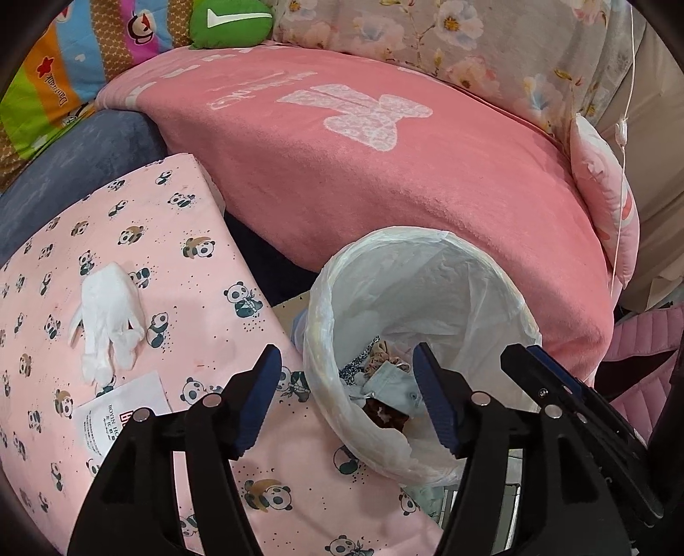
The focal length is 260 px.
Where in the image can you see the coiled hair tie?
[381, 353]

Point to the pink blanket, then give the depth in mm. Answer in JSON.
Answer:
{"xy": [385, 180], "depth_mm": 290}

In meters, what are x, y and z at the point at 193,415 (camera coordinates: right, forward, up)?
(-0.050, 0.066, -0.044)

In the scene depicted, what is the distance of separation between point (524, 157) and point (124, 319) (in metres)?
0.688

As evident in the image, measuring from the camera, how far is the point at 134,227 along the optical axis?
223mm

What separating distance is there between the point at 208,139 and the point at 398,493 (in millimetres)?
527

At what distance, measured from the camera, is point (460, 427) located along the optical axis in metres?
0.070

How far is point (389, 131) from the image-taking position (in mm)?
337

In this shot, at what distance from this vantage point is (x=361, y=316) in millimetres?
374

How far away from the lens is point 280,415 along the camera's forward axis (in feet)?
0.548

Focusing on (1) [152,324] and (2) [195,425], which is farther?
(1) [152,324]

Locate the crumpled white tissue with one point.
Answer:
[107, 317]

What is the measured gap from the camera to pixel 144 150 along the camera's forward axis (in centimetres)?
45.1

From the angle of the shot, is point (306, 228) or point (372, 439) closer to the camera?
point (372, 439)

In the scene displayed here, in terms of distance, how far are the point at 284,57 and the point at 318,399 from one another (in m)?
0.829

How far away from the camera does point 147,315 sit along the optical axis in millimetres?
181

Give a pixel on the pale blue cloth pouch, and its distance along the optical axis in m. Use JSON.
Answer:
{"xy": [391, 385], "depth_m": 0.346}

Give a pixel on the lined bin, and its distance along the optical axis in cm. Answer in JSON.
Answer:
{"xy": [505, 300], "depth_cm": 26.6}

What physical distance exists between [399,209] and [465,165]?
0.477 ft

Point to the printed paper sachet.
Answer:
(122,411)

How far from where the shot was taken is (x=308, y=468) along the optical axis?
0.489 ft

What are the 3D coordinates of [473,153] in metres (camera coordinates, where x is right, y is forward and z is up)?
(0.209, 0.366, 0.211)

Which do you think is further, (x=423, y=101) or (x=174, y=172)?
(x=423, y=101)
